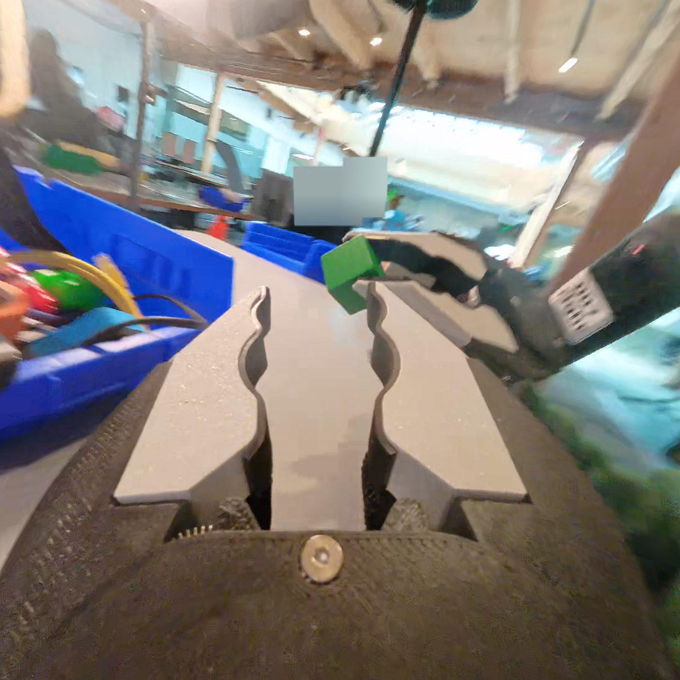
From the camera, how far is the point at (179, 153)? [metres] 4.667 metres
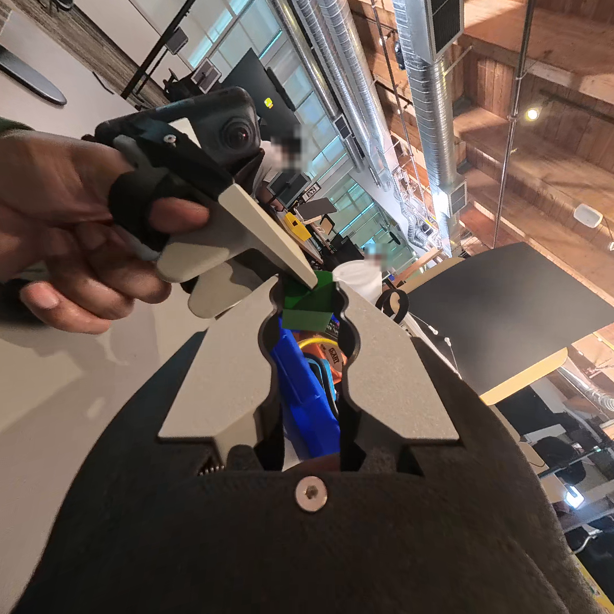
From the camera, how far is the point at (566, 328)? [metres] 0.575 metres
